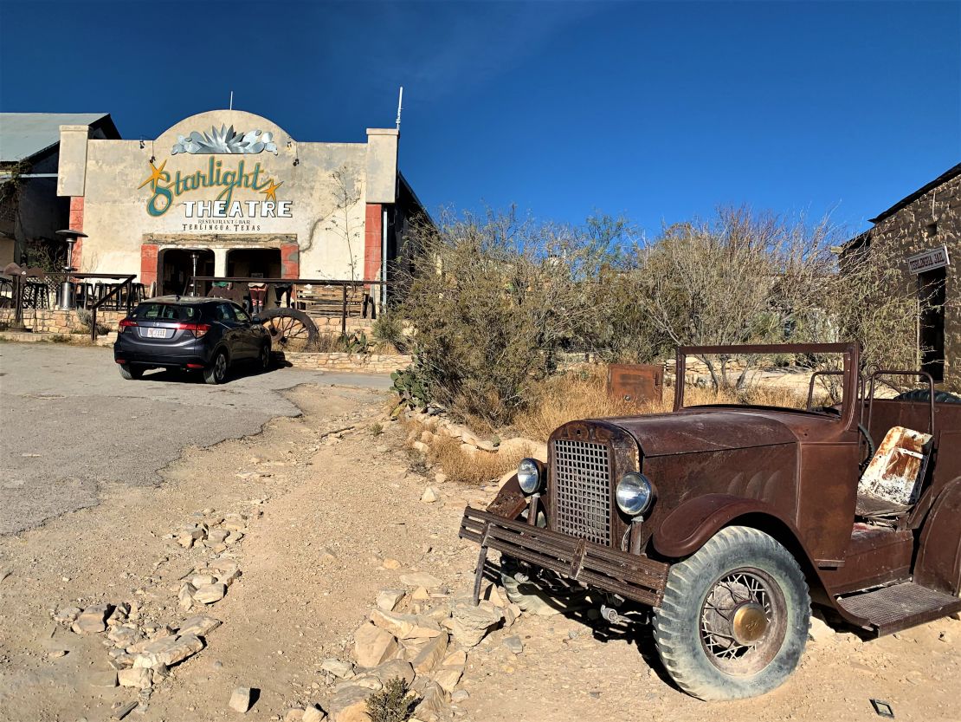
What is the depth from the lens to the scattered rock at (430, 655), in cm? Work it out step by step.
Edges: (448, 635), (415, 672)
Physical span across the view ≈ 25.5 cm
Apparent span = sqrt((448 - 415)^2 + (672 - 635)^2) = 50 px
Focal length ≈ 650 px
Distance = focal length * physical span / apparent span = 650 * 25.5 / 50 = 331.5 cm
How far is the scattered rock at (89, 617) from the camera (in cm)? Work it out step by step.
Edges: (72, 630), (111, 606)
Physical span across the view ≈ 24.4 cm
Apparent span = sqrt((111 - 72)^2 + (630 - 606)^2) = 46 px
Distance = focal length * physical span / apparent span = 650 * 24.4 / 46 = 344.8 cm
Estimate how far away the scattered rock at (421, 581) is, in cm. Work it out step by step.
Edges: (399, 576), (442, 583)
Physical span across the view ≈ 27.5 cm
Apparent span = sqrt((442 - 399)^2 + (583 - 576)^2) = 44 px
Distance = focal length * physical span / apparent span = 650 * 27.5 / 44 = 406.2 cm
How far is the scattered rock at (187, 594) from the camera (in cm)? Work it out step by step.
Edges: (188, 582), (185, 611)
Physical span across the view ≈ 17.3 cm
Apparent span = sqrt((188 - 185)^2 + (611 - 582)^2) = 29 px
Distance = focal length * physical span / apparent span = 650 * 17.3 / 29 = 387.8 cm
